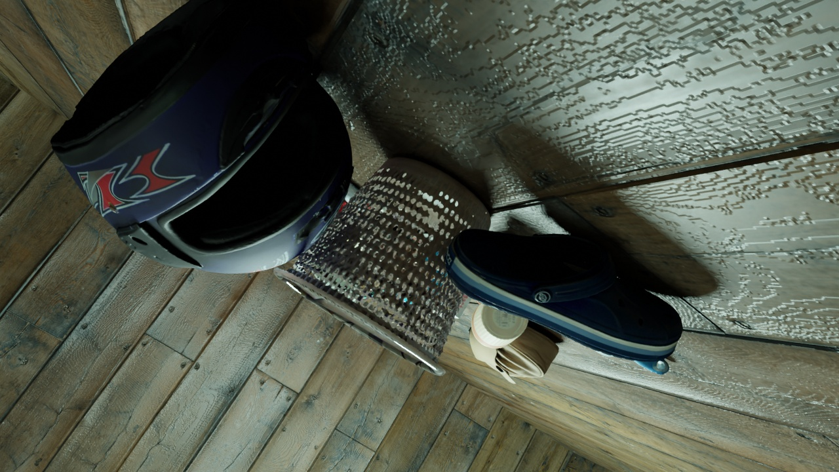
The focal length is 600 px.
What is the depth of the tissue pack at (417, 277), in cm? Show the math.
Edges: (387, 264), (445, 264)
Actual span ≈ 10.1 cm
Span in pixels = 445 - 387 = 58 px
Distance = focal length × actual span / span in pixels = 600 × 10.1 / 58 = 104.5 cm
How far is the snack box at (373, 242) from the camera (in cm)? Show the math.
Edges: (374, 201), (374, 283)
Actual span ≈ 14.1 cm
Span in pixels = 283 - 201 = 82 px
Distance = focal length × actual span / span in pixels = 600 × 14.1 / 82 = 103.2 cm
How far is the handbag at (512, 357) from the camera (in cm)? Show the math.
Edges: (472, 353), (558, 349)
Actual span ≈ 16.5 cm
Span in pixels = √((558 - 472)² + (353 - 349)²) = 86 px
Distance = focal length × actual span / span in pixels = 600 × 16.5 / 86 = 115.1 cm
